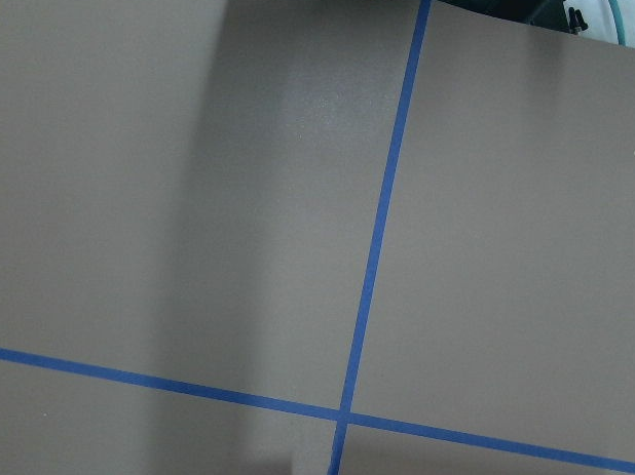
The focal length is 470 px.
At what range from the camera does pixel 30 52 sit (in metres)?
0.438

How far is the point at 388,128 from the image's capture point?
0.447 meters

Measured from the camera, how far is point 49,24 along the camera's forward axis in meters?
0.440

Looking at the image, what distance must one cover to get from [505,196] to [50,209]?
0.421 m

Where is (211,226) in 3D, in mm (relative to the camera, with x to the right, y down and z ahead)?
(-98, -10, 437)

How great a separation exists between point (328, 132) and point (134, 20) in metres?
0.210

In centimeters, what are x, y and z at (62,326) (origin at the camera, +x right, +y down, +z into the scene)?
(-23.0, 8.1, 42.8)

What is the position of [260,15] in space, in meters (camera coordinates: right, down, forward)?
(-0.054, -0.210, 0.448)

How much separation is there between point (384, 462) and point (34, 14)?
52.5cm

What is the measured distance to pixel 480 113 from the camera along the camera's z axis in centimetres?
45.1

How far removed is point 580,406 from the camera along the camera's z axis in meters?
0.440

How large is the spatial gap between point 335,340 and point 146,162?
0.239 meters

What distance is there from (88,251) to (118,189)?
63 mm

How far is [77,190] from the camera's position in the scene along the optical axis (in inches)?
17.09

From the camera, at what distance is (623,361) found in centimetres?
44.3

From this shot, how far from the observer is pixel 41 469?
1.380ft

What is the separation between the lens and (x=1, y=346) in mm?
425

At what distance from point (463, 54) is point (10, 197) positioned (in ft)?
1.450
